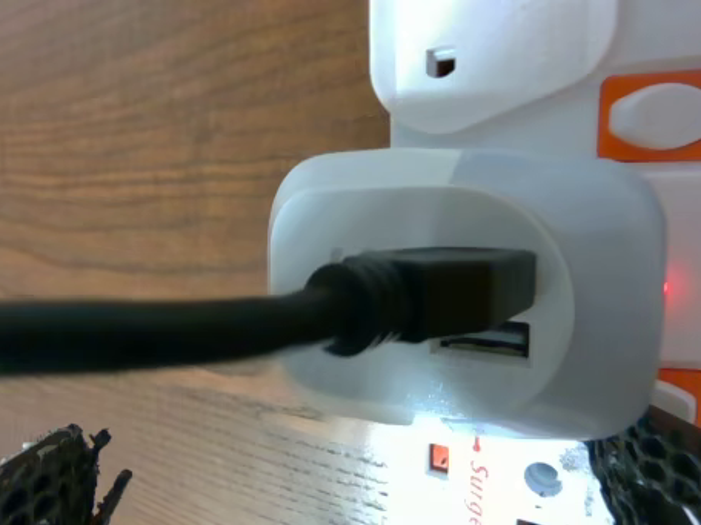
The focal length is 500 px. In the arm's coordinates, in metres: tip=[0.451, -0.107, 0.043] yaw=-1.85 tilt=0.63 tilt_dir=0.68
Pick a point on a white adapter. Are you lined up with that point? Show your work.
White adapter: pixel (472, 220)
Where the gripper would land if it went straight down: (427, 380)
Offset right in the picture ≈ 0.029 m
Offset up in the picture ≈ 0.045 m
Picture right, in the arm's axes = (cos(yaw), sin(yaw)) = (cos(-1.85), sin(-1.85)) = (-0.276, -0.961)
Picture up, in the arm's axes = (-sin(yaw), cos(yaw)) = (0.961, -0.276)
Move = offset right × picture right + offset up × picture up = 0.029 × (-0.276, -0.961) + 0.045 × (0.961, -0.276) = (0.035, -0.040) m
Goal = tip + move = (0.451, -0.107) + (0.035, -0.040) = (0.486, -0.147) m
Length of the move = √(0.035² + (-0.040)²) = 0.053 m
Lined up (within 0.02 m)? 0.053 ≥ 0.02, so no
